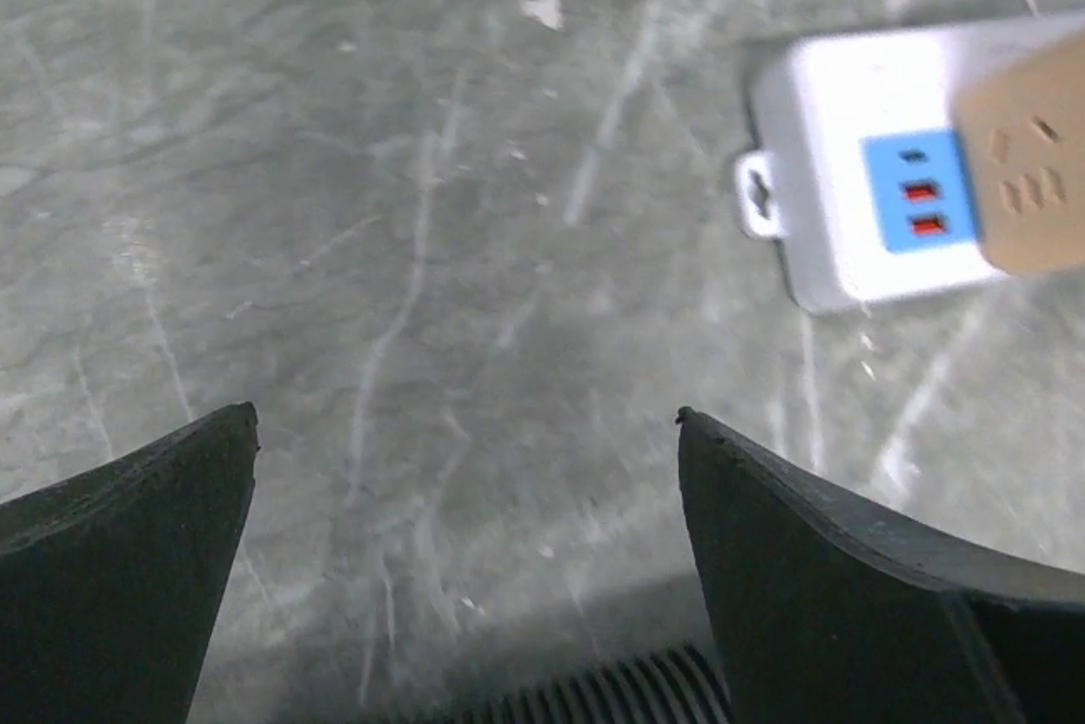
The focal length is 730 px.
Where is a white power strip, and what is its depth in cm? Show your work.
Position in the image: (849, 187)
Endpoints: (916, 29), (942, 289)
Span in pixels = sqrt((942 - 916)^2 + (289 - 29)^2) = 261 px
Real span ≈ 7.8 cm
Distance from the camera = focal length * real span / span in pixels = 730 * 7.8 / 261 = 21.8 cm
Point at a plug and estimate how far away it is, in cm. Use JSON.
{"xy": [1080, 128], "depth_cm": 17.6}
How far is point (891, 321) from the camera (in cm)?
23.7
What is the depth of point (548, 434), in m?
0.215
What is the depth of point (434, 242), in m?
0.216
